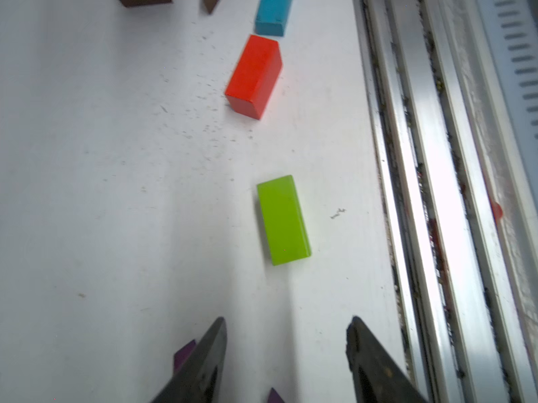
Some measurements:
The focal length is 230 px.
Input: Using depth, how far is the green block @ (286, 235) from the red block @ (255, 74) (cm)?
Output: about 13.4 centimeters
